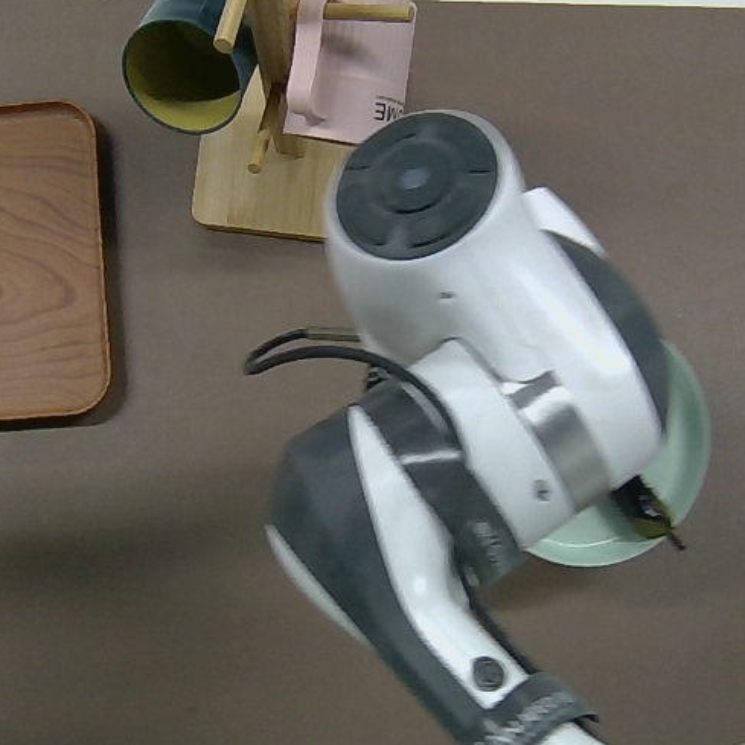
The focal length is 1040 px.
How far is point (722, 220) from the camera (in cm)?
87.7
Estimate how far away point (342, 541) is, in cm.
42.0
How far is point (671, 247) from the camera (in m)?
0.88
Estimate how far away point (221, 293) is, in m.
0.87
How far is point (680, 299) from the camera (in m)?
0.87
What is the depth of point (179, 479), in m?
0.85
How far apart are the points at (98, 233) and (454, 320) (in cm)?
53.5
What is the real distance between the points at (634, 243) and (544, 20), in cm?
20.4
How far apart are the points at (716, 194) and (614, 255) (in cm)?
10.1
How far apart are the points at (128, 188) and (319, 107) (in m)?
0.26
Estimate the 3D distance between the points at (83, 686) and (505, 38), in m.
0.64
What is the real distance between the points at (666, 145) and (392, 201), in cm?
55.9
